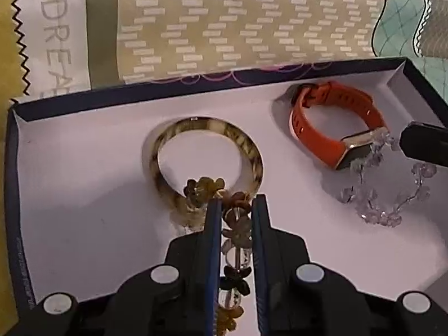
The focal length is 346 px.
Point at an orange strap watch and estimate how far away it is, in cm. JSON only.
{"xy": [322, 101], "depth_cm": 24.4}
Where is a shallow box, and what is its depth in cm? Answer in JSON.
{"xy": [74, 185], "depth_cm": 16.4}
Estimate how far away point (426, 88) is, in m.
0.26
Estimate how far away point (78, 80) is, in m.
0.24
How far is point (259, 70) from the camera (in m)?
0.21
